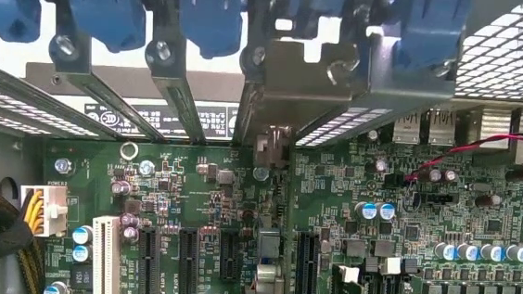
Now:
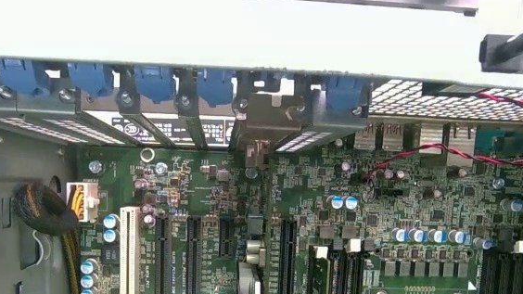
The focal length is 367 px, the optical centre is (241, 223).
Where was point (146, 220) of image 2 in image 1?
[126, 233]
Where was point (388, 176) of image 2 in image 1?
[434, 178]
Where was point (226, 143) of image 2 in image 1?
[229, 136]
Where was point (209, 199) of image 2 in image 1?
[207, 207]
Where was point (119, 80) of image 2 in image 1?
[54, 16]
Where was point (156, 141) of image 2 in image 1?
[140, 133]
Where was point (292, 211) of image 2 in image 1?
[312, 222]
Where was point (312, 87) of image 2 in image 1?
[368, 31]
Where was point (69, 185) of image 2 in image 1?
[24, 188]
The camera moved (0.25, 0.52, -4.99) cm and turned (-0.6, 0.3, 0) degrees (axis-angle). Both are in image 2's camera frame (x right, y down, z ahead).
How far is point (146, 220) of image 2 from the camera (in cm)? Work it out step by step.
Same point in image 1: (126, 233)
Lens distortion: small
Without the rotation = (126, 233) rotated by (0.6, -0.3, 0) degrees = (124, 229)
Shift in x = 124 − 146 = -22 px
Pixels from centre = 124 − 241 = -117 px
Depth = (focal length × move right − pixels from centre × move ahead) / shift = (367 × 0.25 − (-117) × (-4.99)) / (-22) = (91.75 − 583.83) / (-22) = -492.08 / (-22) = 22.4 cm
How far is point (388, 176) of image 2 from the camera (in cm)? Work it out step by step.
Same point in image 1: (434, 178)
Lens distortion: small
Without the rotation = (434, 178) rotated by (0.6, -0.3, 0) degrees = (432, 174)
Shift in x = 432 − 388 = 44 px
Pixels from centre = 432 − 241 = 191 px
Depth = (focal length × move right − pixels from centre × move ahead) / shift = (367 × 0.25 − 191 × (-4.99)) / 44 = (91.75 − (-953.09)) / 44 = 1044.84 / 44 = 23.7 cm
